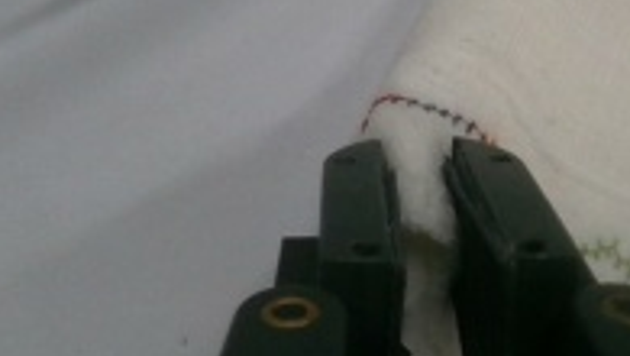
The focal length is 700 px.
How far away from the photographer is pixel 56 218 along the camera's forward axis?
111 mm

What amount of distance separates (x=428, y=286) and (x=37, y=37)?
8.0 centimetres

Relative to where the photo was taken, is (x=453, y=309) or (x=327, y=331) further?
(x=453, y=309)

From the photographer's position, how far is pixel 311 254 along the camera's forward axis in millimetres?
83

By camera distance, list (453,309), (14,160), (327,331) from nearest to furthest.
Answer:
1. (327,331)
2. (453,309)
3. (14,160)

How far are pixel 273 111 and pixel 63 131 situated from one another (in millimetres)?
35

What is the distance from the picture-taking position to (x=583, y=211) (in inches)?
3.90

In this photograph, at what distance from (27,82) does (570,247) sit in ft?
0.299

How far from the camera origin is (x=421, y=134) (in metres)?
0.097

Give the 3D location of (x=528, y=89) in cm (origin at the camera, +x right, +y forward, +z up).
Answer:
(3.3, 10.5, 1.4)

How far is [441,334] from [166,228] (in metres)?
0.047

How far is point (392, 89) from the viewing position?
102 millimetres

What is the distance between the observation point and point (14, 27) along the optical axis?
12.3 cm

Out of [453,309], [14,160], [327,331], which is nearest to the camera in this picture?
[327,331]

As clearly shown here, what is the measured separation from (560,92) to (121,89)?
0.073 m

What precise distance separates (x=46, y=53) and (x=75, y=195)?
0.027 m

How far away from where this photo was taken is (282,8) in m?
0.135

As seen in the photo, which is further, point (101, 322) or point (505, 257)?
point (101, 322)

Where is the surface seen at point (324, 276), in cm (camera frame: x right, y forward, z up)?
(0.1, 7.3, -1.0)

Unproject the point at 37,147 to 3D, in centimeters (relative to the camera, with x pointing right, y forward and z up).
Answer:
(-4.5, 11.5, 0.5)

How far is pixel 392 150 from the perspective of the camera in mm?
97

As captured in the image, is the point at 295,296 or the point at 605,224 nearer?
the point at 295,296

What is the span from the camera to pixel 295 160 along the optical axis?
0.122 meters
